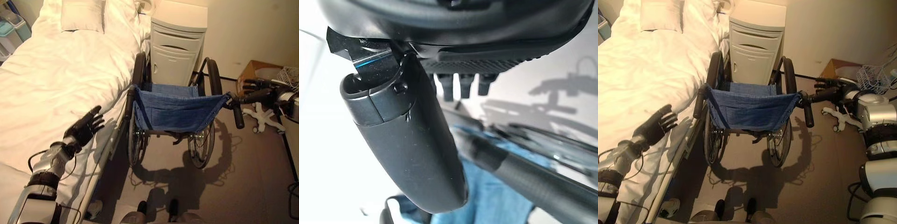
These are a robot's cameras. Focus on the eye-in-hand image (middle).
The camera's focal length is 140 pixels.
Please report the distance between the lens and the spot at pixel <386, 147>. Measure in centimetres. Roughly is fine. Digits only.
7

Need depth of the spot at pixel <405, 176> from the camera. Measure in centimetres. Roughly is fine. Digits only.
8

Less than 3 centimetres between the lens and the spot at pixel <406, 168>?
No.

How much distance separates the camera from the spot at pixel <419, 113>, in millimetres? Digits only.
66

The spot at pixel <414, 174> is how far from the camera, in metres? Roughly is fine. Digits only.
0.08

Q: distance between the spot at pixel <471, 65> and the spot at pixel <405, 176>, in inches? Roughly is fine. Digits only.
3

